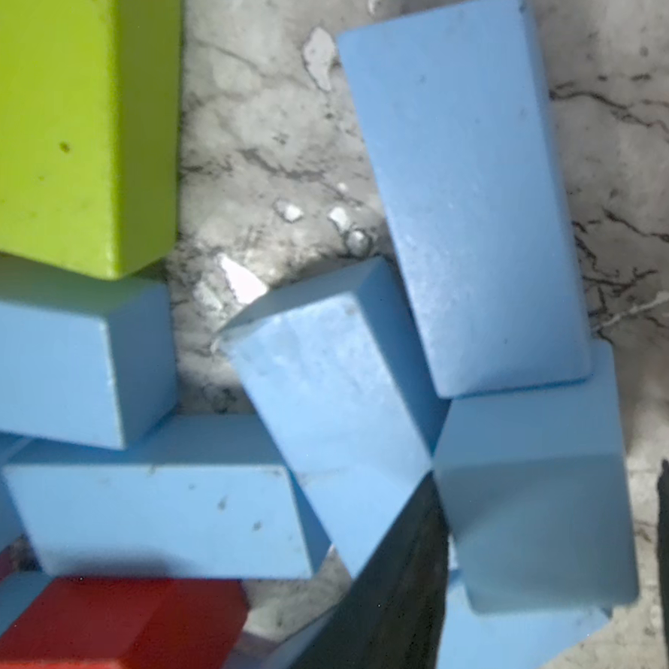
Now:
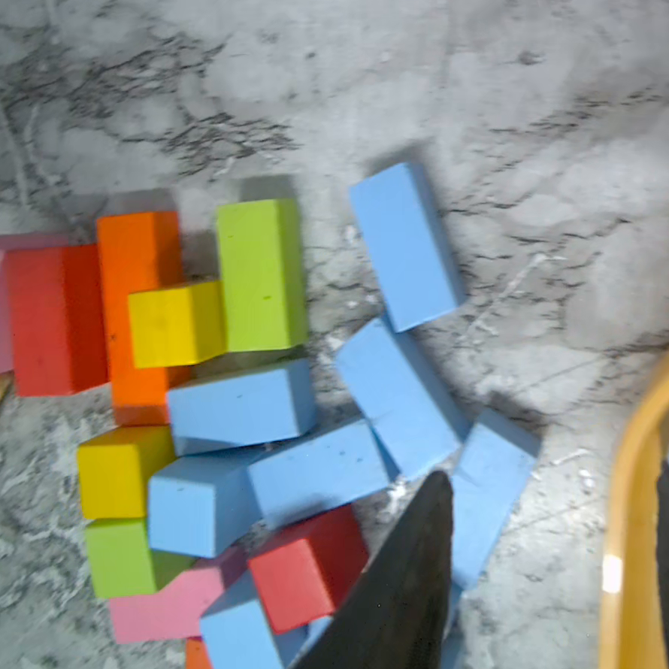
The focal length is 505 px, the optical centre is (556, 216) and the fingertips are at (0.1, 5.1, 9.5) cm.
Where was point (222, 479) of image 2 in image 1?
out of view
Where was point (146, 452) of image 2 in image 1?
out of view
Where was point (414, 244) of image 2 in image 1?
[504, 158]
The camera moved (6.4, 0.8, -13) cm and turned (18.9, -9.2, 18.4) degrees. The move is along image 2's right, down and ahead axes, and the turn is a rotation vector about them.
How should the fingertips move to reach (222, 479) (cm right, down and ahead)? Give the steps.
Same point in image 1: out of view, so can't triangulate
Estimated depth: about 21.1 cm
Right of the camera: about -14.0 cm
Down from the camera: about 10.3 cm
Offset = (right, down, depth) - fingertips = (-14.0, 10.3, 21.1) - (0.1, 5.1, 9.5) = (-14.1, 5.2, 11.6) cm
Between the fingers? no
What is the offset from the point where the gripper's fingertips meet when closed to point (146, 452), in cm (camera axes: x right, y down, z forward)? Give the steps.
Same point in image 1: out of view, so can't triangulate
Estimated depth: about 21.7 cm
Right of the camera: about -17.6 cm
Down from the camera: about 9.5 cm
Offset = (right, down, depth) - fingertips = (-17.6, 9.5, 21.7) - (0.1, 5.1, 9.5) = (-17.7, 4.4, 12.2) cm
Between the fingers? no
